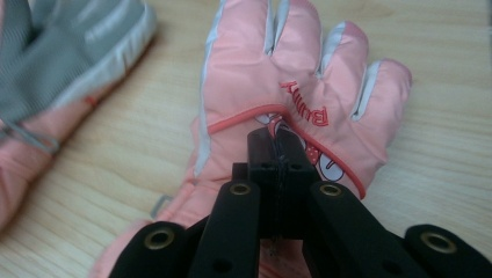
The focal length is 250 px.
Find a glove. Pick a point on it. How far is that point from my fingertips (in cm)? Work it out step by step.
Where the fingertips would meet: at (265, 153), depth ≈ 11.2 cm
Glove: at (292, 82), depth ≈ 12.0 cm
Forward = object depth − fingertip depth = 12.0 − 11.2 = 0.8 cm
Right of the fingertips ≈ 1.4 cm
Down from the fingertips ≈ -3.3 cm
Distance = √(forward² + right² + down²) = √(0.8² + 1.4² + (-3.3)²) = 3.7 cm
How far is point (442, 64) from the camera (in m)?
0.16
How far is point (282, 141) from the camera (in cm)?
9.4
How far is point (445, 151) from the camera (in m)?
0.14
